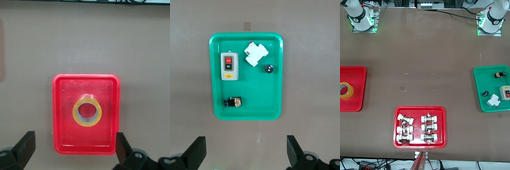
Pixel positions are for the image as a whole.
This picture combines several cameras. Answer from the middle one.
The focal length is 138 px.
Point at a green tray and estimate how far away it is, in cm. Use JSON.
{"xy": [217, 106], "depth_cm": 53.3}
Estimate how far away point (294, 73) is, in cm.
52.8
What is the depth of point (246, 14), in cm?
48.3
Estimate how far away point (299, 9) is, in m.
0.476
